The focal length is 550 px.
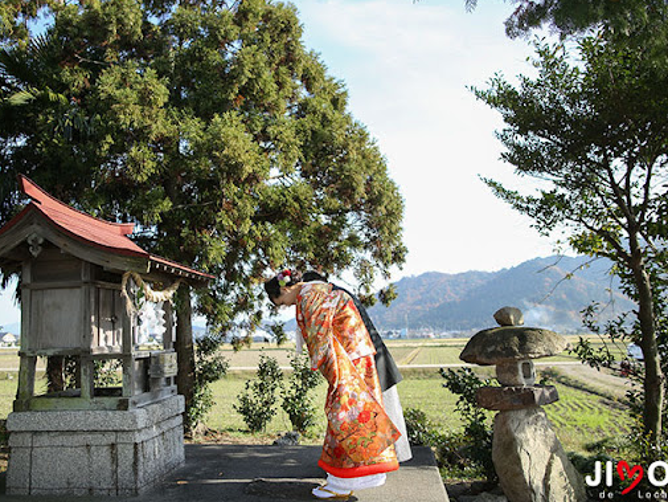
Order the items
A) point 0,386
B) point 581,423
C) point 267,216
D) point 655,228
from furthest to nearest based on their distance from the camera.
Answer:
1. point 0,386
2. point 581,423
3. point 267,216
4. point 655,228

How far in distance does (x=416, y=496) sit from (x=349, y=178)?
6980mm

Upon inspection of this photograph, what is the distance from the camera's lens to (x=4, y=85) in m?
9.51

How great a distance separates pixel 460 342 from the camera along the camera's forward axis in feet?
229

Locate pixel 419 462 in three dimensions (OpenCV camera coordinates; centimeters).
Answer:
(92, 229, 606)

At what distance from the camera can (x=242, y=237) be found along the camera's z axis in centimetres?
975

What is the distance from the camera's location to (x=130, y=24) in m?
9.76

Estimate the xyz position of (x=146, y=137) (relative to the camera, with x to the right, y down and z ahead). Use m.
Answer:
(-3.14, -1.90, 8.99)

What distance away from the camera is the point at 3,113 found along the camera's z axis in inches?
358

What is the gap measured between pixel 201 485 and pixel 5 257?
2.97 metres

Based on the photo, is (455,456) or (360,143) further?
(360,143)

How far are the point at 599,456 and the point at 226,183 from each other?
6568mm

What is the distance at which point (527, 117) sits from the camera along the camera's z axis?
23.8ft

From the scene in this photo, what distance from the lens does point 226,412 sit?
15.0m

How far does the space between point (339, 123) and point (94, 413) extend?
755 cm

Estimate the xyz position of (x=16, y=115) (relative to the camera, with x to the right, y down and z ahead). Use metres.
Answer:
(-5.49, -2.33, 9.17)

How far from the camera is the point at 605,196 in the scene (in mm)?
7118

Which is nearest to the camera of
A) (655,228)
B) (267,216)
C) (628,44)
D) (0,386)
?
(628,44)

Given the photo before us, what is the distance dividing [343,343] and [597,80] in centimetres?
457

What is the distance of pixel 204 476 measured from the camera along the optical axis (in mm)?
5699

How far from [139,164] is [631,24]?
23.1ft

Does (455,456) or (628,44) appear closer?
(628,44)

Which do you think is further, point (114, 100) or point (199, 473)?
point (114, 100)
